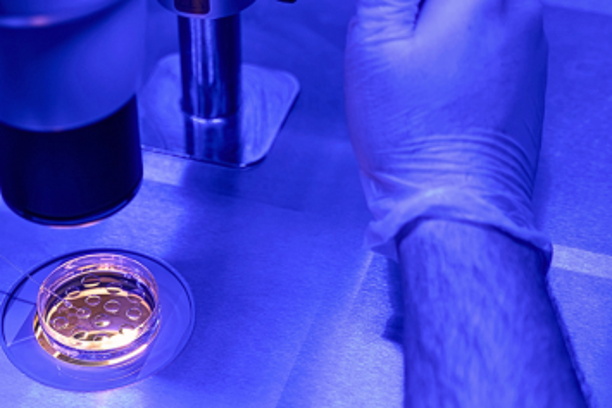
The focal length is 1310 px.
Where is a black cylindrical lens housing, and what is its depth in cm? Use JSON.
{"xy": [69, 169], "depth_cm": 55.6}
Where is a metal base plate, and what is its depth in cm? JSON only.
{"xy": [216, 133], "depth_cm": 66.4}
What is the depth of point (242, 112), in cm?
67.2
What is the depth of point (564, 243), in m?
0.592
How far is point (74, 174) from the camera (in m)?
0.559
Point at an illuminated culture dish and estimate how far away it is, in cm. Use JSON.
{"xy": [97, 310], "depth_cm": 59.1}
